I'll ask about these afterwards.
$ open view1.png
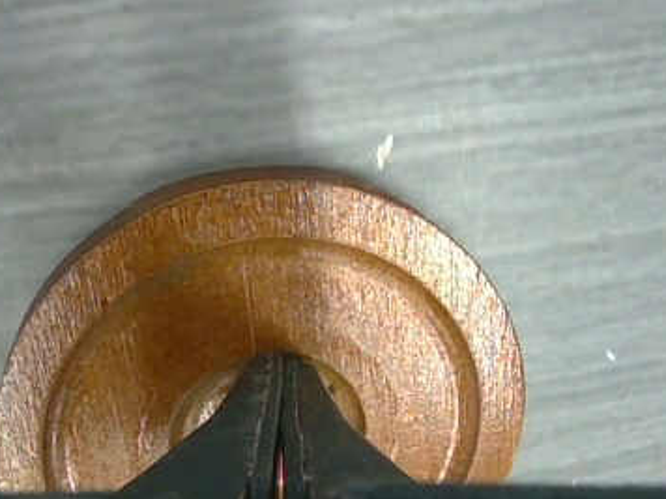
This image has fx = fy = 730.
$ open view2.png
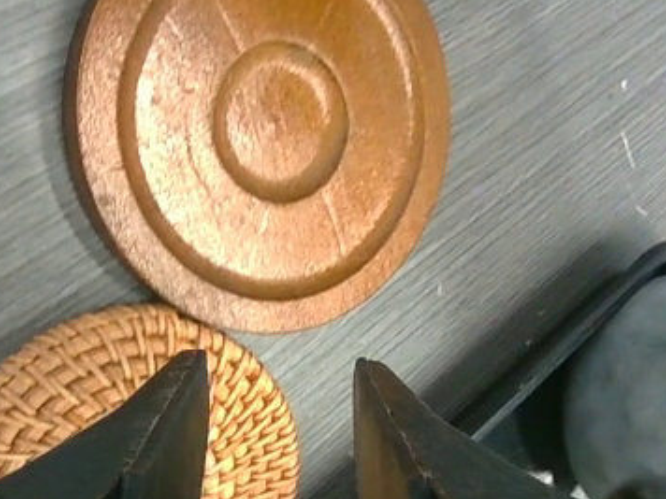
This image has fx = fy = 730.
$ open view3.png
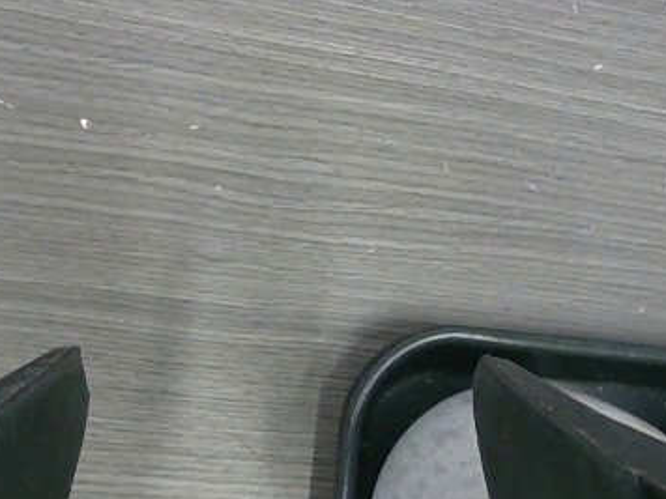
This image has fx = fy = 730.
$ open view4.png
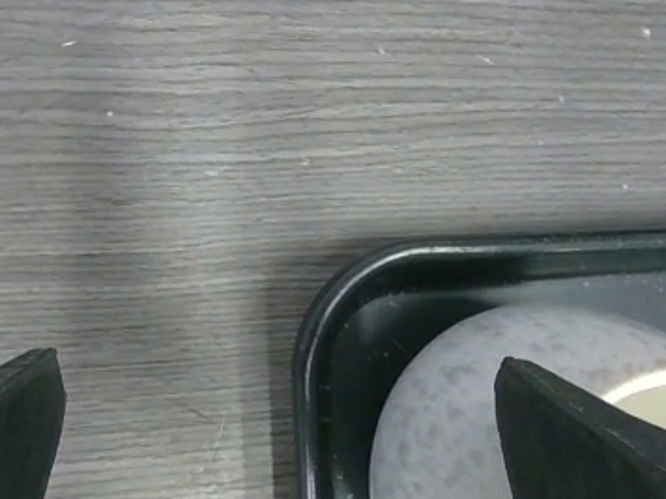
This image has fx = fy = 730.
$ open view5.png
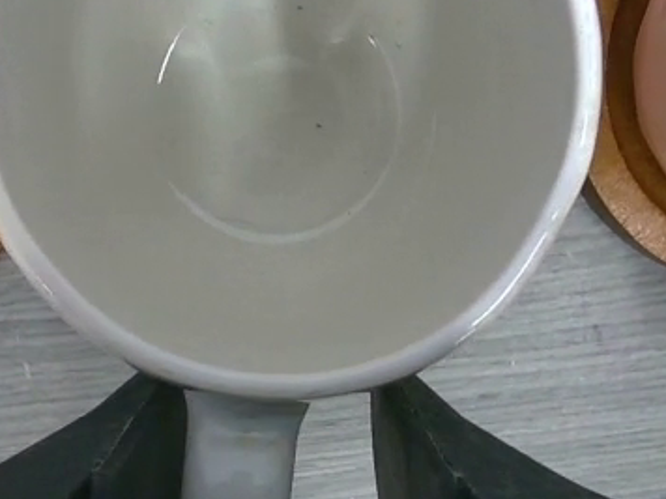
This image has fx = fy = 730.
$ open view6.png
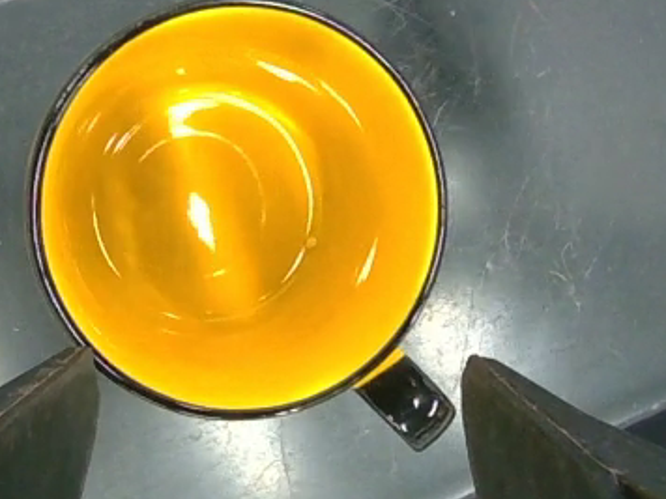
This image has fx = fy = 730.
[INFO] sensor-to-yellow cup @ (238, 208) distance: 8.1 inches.
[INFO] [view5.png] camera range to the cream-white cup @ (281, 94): 6.4 inches.
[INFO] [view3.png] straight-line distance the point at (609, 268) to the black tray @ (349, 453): 5.1 inches.
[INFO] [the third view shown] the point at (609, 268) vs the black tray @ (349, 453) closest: The black tray @ (349, 453).
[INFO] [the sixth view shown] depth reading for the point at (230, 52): 6.7 inches.
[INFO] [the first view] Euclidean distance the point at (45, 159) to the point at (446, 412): 3.7 inches.
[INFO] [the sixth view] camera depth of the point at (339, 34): 6.0 inches.
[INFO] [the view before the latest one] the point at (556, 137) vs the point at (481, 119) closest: The point at (556, 137).
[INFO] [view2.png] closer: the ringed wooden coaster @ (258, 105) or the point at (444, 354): The ringed wooden coaster @ (258, 105).
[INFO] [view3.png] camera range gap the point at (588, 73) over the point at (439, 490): 3.9 inches.
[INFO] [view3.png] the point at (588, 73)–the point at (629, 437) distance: 8.8 inches.
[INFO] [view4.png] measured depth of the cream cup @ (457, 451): 6.4 inches.
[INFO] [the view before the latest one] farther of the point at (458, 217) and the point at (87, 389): The point at (87, 389).
